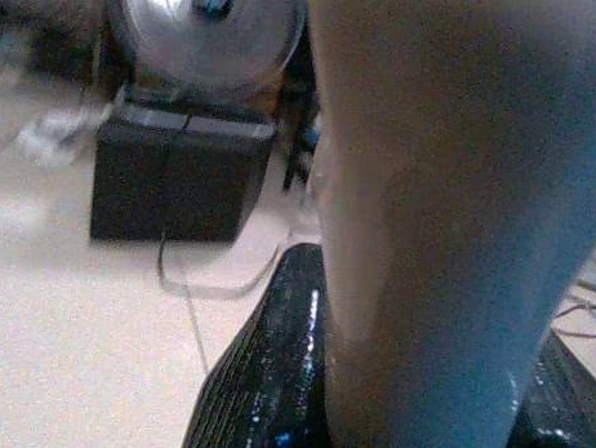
Query: For pixel column 350, row 437 and pixel column 167, row 293, which is farther from the camera?
Result: pixel column 167, row 293
Query: Tell me the distance from the viewpoint to pixel column 279, row 270. No need to be exact.
Result: 8 cm
Query: How far back from the lens is pixel column 288, row 289? No need to be exact.
Result: 7 cm
Query: What's the depth to pixel column 563, row 163? No need to be exact.
Result: 6 cm
Query: quick check: pixel column 200, row 9 or pixel column 294, row 337 closer to cam?
Result: pixel column 294, row 337
